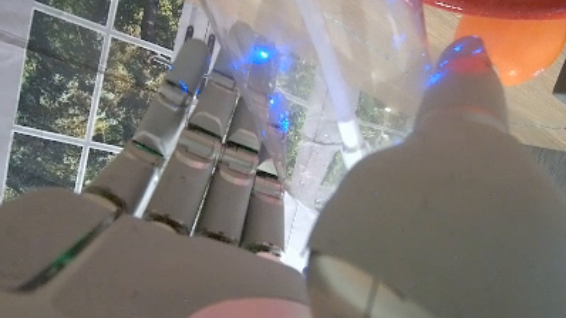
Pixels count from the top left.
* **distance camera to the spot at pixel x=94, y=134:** 0.578 m.
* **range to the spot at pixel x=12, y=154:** 0.526 m.
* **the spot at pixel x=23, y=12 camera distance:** 0.496 m.
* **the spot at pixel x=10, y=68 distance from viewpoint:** 0.502 m.
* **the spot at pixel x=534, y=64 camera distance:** 0.268 m.
